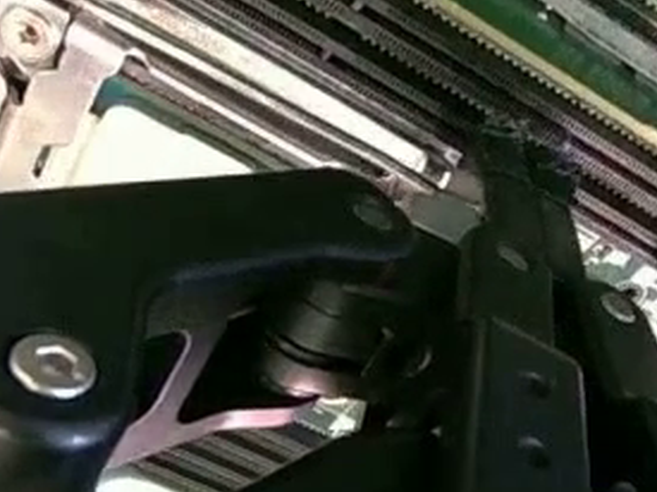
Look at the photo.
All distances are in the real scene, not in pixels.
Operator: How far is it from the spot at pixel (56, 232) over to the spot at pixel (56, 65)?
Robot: Around 7.7 centimeters.
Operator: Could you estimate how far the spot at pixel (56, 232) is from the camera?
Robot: Approximately 8.9 centimeters.
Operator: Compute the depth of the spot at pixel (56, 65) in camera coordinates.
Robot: About 15.8 centimeters from the camera.
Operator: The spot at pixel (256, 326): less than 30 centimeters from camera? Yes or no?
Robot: yes
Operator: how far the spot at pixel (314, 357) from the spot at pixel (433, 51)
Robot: Roughly 5.8 centimeters in a straight line.
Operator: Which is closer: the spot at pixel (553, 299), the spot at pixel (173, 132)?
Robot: Pretty sure it's the spot at pixel (553, 299).
